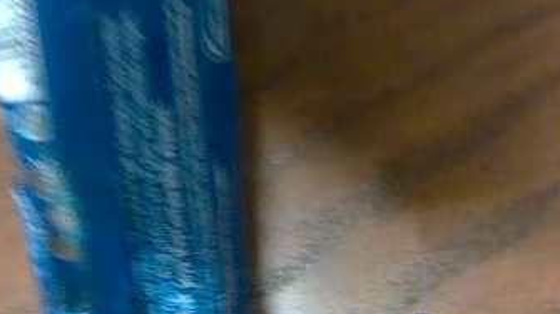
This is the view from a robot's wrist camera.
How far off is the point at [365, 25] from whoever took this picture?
4.5 inches.
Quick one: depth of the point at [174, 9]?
3.6 inches.
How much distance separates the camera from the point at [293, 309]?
5.0 inches.
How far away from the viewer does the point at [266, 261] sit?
4.9 inches.
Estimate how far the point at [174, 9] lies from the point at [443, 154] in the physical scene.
2.4 inches.
